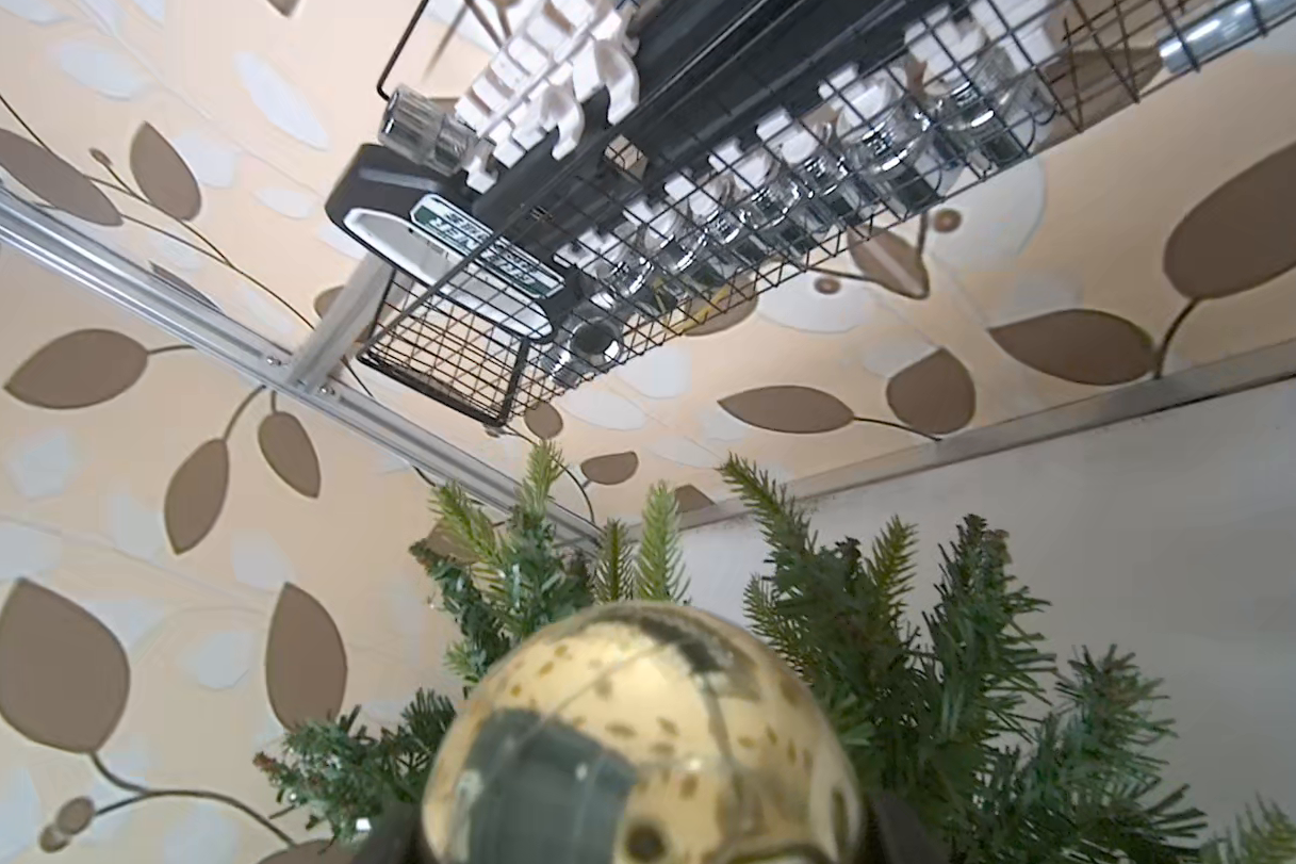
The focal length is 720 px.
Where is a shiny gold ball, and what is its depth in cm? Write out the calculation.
Pixel: (639, 796)
Edge pixels: (424, 847), (859, 847)
Span in pixels = 859 − 424 = 435 px
Actual span ≈ 4.9 cm
Depth = focal length × actual span ÷ span in pixels = 720 × 4.9 ÷ 435 = 8.1 cm
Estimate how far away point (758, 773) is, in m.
0.08
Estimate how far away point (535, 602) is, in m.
0.20
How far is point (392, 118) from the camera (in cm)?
26.5
